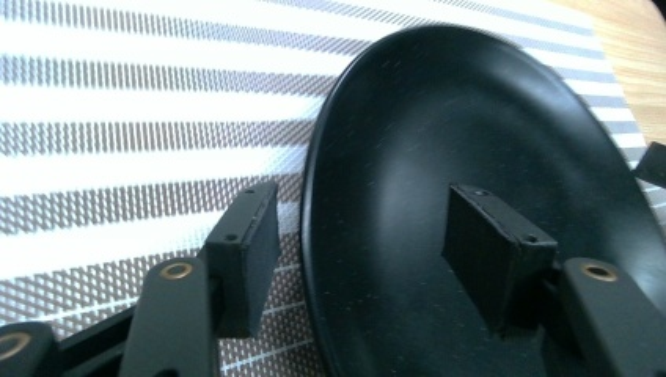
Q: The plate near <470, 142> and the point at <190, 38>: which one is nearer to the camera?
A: Of the two, the plate near <470, 142> and the point at <190, 38>, the one nearest the camera is the point at <190, 38>.
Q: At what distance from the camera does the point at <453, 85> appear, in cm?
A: The distance from the camera to the point at <453, 85> is 16.9 cm.
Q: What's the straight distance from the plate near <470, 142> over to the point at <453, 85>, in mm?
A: A string stretched from the plate near <470, 142> to the point at <453, 85> would measure 30 mm.
